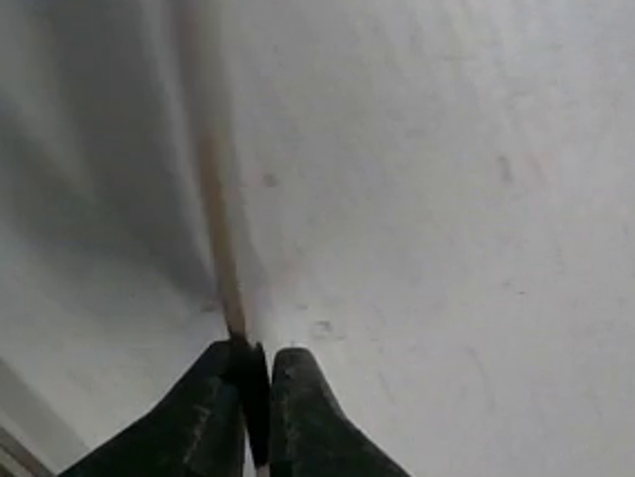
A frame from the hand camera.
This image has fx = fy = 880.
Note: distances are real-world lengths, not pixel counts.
Going straight from the spot at x=469, y=337 to the spot at x=168, y=34 covers 0.084 metres.
Of the spot at x=306, y=322 and the spot at x=12, y=471, the more remote from the camera is the spot at x=306, y=322.
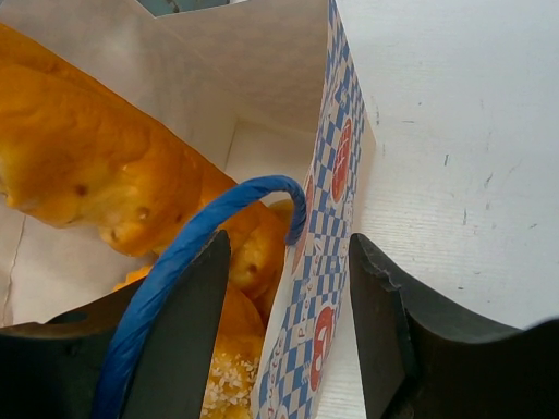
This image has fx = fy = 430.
Going straight from the spot at x=50, y=270 to the spot at x=490, y=48 covers 0.441 metres.
Of the spot at x=490, y=48 and the spot at x=50, y=270, the more remote from the camera is the spot at x=490, y=48.
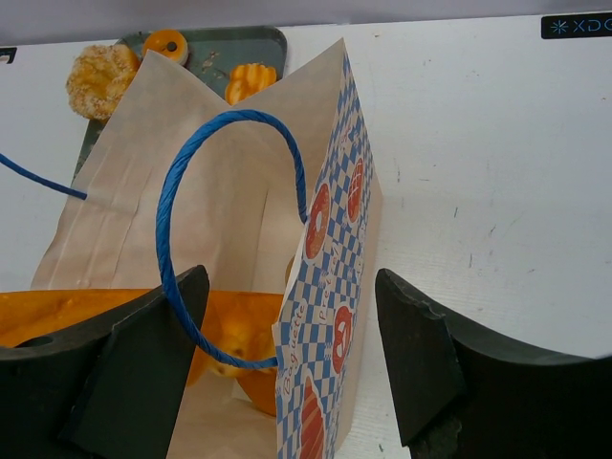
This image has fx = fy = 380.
Going straight from the spot at x=438, y=112 to the spot at x=503, y=338 covers 0.451 metres.
Of the spot at x=438, y=112 and the spot at x=503, y=338, the more remote from the camera is the spot at x=438, y=112.
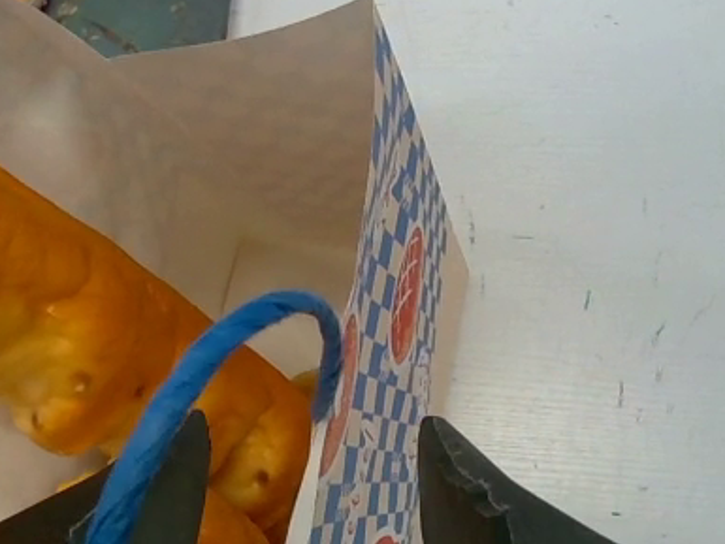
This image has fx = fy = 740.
Going straight from the spot at x=541, y=418 to the spot at x=193, y=543 covers 0.332 metres.
Of the spot at x=492, y=507 and the spot at x=127, y=206, the more remote from the camera is the spot at x=127, y=206.
